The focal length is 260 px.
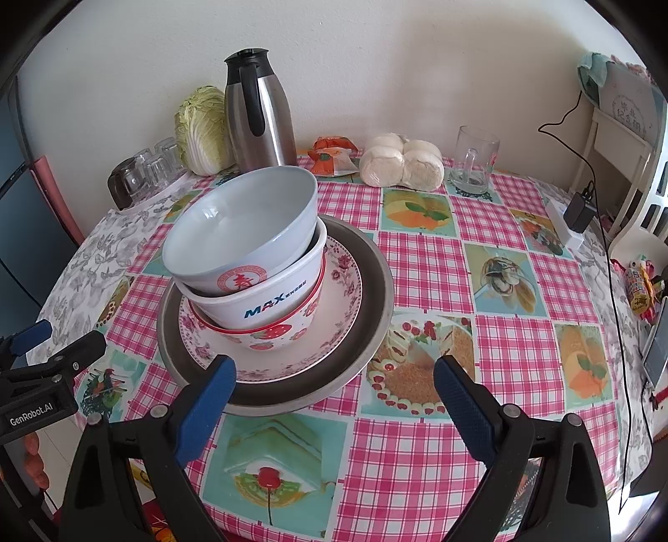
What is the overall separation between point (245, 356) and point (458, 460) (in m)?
0.221

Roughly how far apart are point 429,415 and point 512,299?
18.8cm

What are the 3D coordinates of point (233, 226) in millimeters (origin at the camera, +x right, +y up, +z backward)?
(-78, 48, -188)

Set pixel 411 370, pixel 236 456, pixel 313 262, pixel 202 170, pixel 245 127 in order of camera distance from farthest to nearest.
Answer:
pixel 202 170
pixel 245 127
pixel 411 370
pixel 236 456
pixel 313 262

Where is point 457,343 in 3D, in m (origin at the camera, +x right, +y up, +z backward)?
(0.134, -0.061, -0.247)

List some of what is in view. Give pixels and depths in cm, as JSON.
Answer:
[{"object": "grey metal plate", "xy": [372, 292], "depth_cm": 22.1}, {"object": "floral plate", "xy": [342, 275], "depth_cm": 25.3}, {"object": "tilted pale blue bowl", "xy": [246, 225], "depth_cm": 18.6}, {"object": "strawberry bowl", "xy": [280, 334], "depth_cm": 17.4}, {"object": "white MAX bowl", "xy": [272, 302], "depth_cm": 15.2}, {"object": "steel thermos jug", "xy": [259, 113], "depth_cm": 32.3}]

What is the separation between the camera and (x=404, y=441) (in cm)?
19.2

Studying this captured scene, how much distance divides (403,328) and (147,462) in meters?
0.255

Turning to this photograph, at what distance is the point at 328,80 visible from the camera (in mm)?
444

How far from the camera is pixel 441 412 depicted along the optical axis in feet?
0.670

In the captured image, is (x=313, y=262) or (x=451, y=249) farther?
(x=451, y=249)

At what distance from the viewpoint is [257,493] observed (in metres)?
0.164

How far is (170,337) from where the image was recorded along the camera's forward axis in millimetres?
202

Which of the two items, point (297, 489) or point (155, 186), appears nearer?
point (297, 489)

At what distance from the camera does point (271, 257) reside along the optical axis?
12.7 cm

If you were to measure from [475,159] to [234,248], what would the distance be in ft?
1.327

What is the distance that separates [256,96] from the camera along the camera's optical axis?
30.0 cm

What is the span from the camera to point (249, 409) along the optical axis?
16.0 cm
